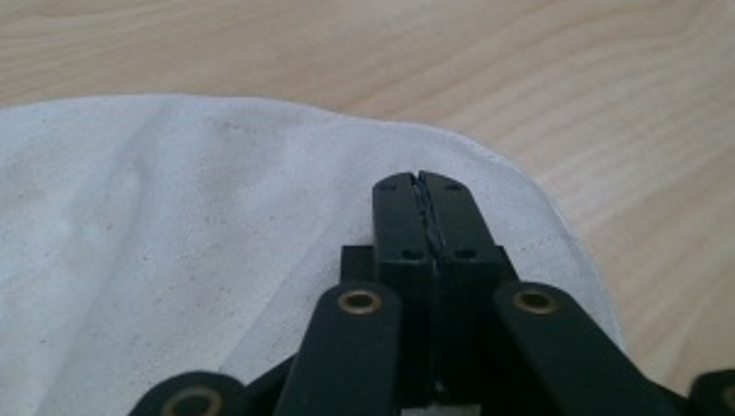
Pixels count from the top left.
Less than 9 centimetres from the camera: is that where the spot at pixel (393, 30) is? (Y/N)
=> N
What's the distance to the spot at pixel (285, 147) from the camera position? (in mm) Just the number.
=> 172
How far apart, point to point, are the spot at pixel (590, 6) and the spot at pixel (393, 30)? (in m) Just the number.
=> 0.081
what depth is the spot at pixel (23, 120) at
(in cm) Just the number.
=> 17.8
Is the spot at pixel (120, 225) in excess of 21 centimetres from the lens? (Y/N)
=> N
